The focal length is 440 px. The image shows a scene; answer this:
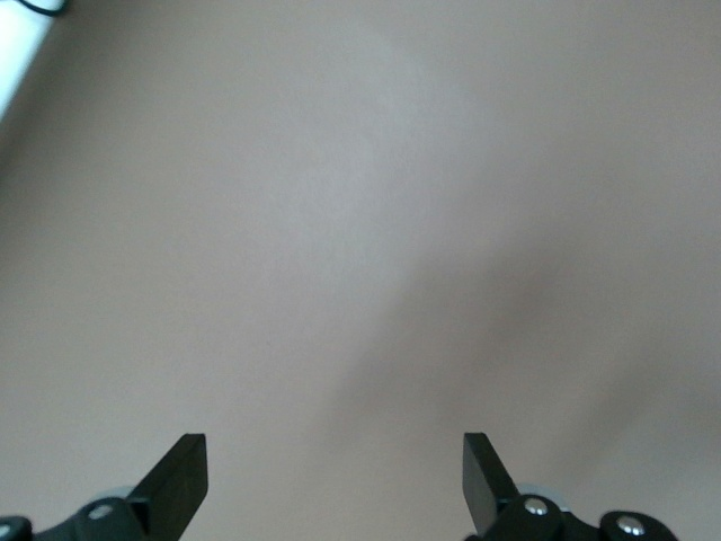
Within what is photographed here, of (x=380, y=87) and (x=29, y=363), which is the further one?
(x=29, y=363)

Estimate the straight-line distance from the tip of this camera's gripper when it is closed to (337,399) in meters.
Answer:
0.292

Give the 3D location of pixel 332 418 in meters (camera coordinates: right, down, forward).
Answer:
(-0.032, 0.148, 0.451)

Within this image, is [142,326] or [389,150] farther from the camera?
[142,326]

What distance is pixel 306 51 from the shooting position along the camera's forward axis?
1.313 ft

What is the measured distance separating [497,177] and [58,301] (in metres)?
0.461

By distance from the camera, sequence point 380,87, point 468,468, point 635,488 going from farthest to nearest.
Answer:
point 635,488, point 380,87, point 468,468

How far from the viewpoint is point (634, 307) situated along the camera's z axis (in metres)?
0.413

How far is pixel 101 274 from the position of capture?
1.458 ft

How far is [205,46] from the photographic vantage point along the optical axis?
405 millimetres

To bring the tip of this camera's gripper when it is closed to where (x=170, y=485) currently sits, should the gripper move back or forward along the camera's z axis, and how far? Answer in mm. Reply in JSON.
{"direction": "back", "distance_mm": 42}

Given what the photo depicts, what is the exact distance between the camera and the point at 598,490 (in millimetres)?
441

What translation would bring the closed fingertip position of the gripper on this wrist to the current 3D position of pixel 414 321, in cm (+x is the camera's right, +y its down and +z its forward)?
(6.0, -1.6, 26.8)

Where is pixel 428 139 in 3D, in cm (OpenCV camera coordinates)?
(6.0, -12.6, 40.4)

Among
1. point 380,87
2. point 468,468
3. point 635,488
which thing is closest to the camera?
point 468,468

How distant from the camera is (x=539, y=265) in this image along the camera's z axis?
1.359 ft

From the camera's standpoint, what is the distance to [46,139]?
429 millimetres

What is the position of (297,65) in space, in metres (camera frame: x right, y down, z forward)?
(-0.061, -0.194, 0.403)

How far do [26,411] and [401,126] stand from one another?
49.8 cm

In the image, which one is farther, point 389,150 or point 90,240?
point 90,240

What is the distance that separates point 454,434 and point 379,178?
26.8cm

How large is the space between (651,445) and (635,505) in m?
0.066

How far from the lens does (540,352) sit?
42.6cm

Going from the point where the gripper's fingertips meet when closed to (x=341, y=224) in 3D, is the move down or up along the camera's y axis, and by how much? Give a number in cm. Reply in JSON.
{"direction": "up", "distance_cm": 11.1}

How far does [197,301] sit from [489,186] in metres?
0.308

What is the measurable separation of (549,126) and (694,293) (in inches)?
8.23

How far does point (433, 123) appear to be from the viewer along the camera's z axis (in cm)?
40.2
